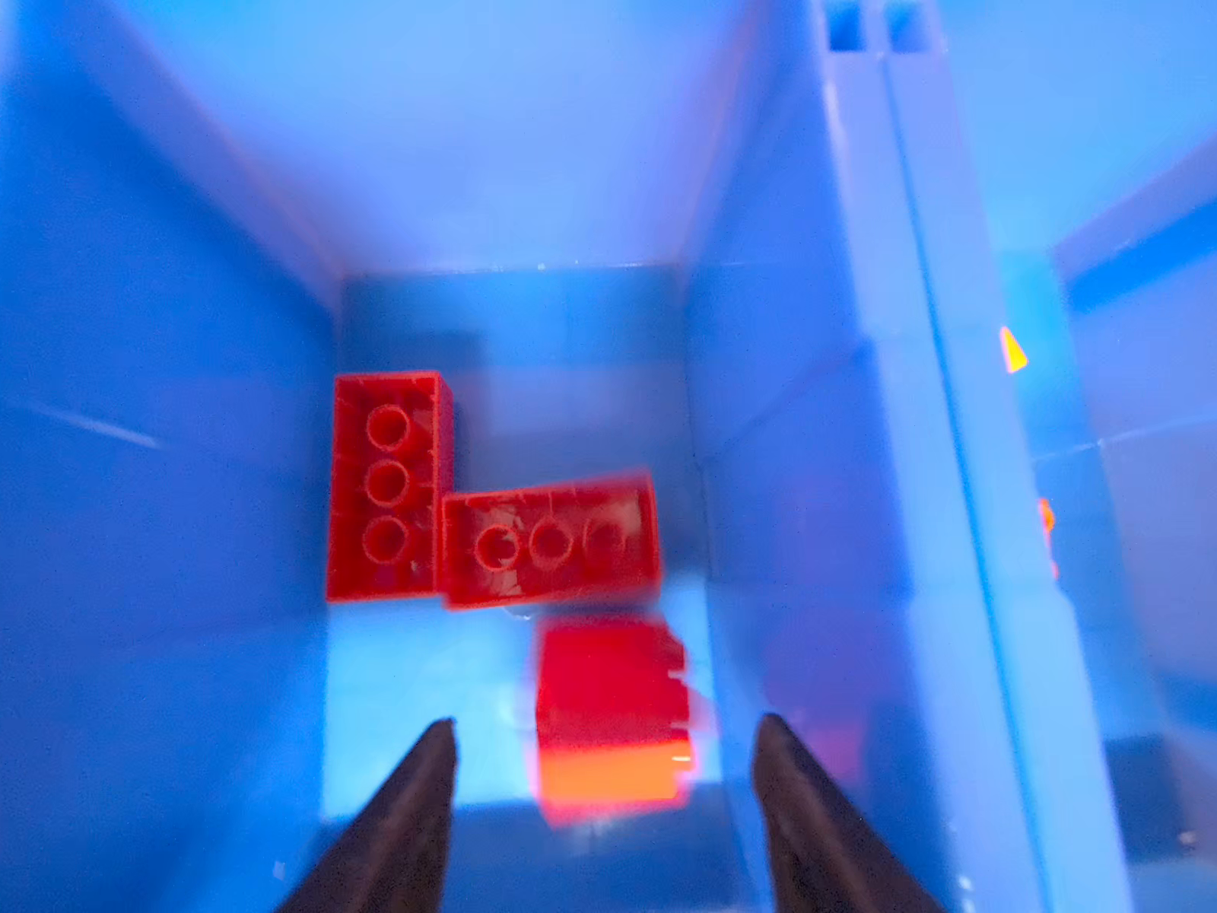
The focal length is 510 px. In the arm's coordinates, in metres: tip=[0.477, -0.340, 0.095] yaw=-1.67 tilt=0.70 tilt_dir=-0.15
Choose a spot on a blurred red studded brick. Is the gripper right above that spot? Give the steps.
Blurred red studded brick: at (611, 695)
Where the gripper would land: (594, 702)
Error right in the picture ≈ 0.005 m
Error up in the picture ≈ 0.000 m
Picture right, in the arm's axes = (cos(yaw), sin(yaw)) = (cos(-1.67), sin(-1.67)) = (-0.099, -0.995)
Picture up, in the arm's axes = (-sin(yaw), cos(yaw)) = (0.995, -0.099)
Move = error right × picture right + error up × picture up = 0.005 × (-0.099, -0.995) + 0.000 × (0.995, -0.099) = (0.000, -0.005) m
Goal = tip + move = (0.477, -0.340) + (0.000, -0.005) = (0.477, -0.345) m
Distance to move = √(0.000² + (-0.005)²) = 0.005 m
Lined up (within 0.02 m)? 0.005 < 0.02, so yes
